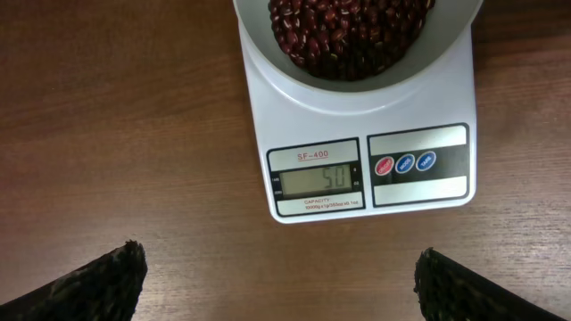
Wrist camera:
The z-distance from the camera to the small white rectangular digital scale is 21 centimetres.
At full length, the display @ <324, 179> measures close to 5 centimetres.
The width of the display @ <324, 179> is 2 centimetres.
